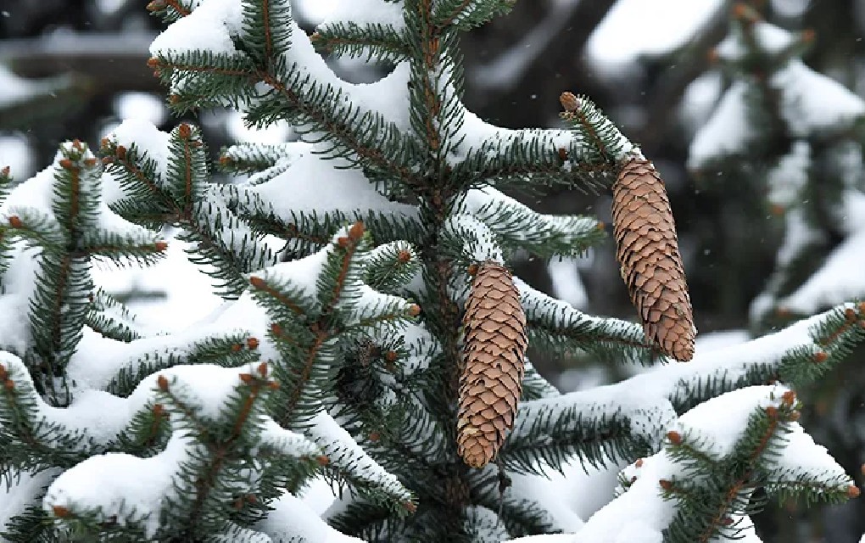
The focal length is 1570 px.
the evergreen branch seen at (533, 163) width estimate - 1.6 inches.
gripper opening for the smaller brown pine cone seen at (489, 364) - 1.4 inches.
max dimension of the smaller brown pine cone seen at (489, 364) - 4.7 inches.
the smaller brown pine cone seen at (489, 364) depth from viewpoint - 36.3 inches.
